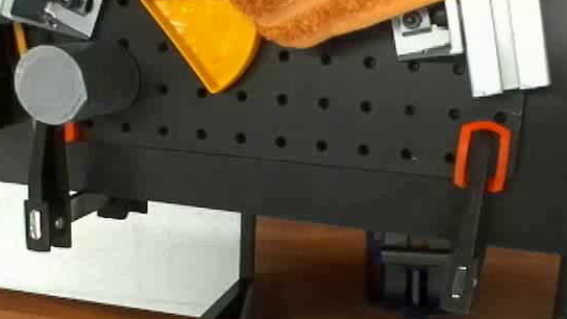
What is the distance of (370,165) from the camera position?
44.9cm

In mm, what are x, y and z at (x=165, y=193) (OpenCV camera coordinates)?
(-75, 23, 501)

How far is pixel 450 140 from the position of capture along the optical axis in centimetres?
43.0

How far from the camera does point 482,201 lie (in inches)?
16.33

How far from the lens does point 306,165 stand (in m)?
0.465

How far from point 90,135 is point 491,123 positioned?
0.834ft

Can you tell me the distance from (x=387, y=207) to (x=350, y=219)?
2.4 cm

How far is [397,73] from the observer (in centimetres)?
43.5

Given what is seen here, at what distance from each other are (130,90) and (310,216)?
5.21 inches

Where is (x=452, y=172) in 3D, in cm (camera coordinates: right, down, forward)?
(9.7, 0.7, 43.3)

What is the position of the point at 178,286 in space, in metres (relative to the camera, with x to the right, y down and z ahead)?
(-0.191, 0.235, 1.423)

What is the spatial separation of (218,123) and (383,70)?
0.353 feet

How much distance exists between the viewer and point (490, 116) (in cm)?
42.0

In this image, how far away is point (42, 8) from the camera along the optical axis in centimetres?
48.4

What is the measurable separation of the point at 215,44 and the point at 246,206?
3.96 inches

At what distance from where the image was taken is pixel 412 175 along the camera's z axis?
1.458 feet

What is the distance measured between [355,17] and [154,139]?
0.512 ft

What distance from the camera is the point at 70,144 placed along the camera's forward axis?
515 millimetres
